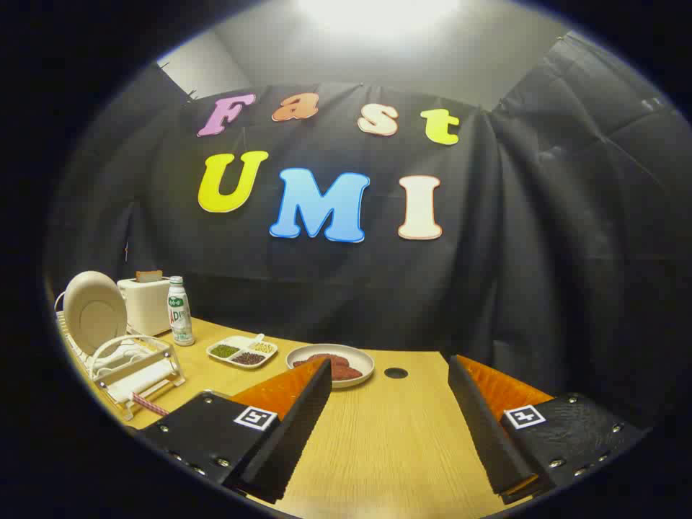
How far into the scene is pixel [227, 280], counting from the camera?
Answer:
0.776 metres
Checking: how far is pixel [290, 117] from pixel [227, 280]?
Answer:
0.836 metres
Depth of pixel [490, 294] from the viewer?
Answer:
0.693 metres
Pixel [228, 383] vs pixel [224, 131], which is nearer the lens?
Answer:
Pixel [228, 383]
